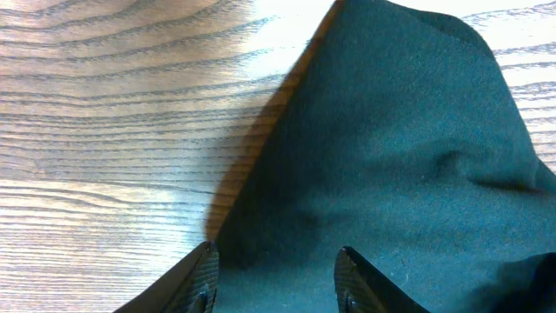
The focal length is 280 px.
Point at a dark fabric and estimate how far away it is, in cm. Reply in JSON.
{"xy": [400, 174], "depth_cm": 15.9}
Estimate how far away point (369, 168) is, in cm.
15.7
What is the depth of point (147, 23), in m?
0.127
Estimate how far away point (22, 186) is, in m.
0.162
